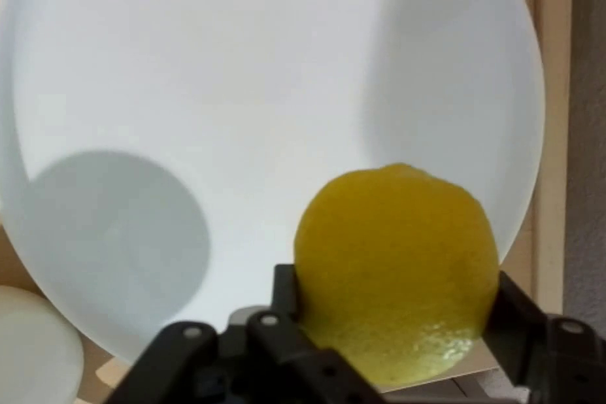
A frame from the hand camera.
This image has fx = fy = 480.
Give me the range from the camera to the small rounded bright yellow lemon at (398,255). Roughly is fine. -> 14 cm
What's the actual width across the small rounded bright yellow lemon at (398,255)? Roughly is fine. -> 6 cm
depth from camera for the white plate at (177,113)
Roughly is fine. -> 22 cm
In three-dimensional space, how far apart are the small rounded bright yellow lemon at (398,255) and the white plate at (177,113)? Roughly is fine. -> 14 cm
